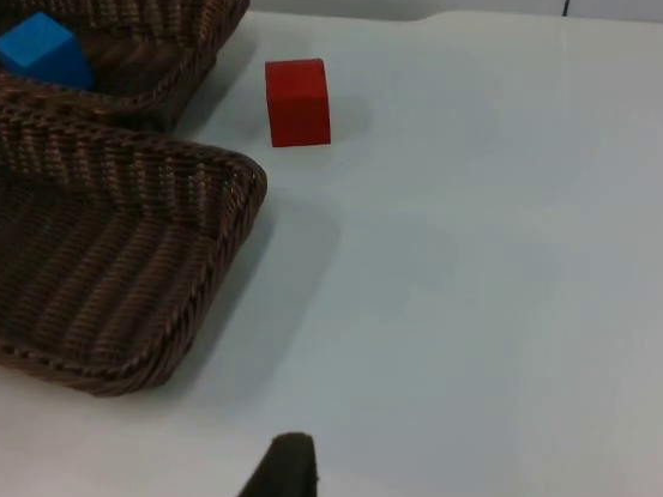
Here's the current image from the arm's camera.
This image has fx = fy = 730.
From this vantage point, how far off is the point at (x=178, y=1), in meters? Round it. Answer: 0.67 m.
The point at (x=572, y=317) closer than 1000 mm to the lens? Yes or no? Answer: Yes.
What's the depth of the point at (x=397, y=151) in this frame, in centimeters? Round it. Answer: 60 cm.
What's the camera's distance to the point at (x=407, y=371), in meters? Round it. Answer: 0.45 m.
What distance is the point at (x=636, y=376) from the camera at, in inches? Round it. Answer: 17 in.
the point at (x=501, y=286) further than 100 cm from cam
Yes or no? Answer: No.
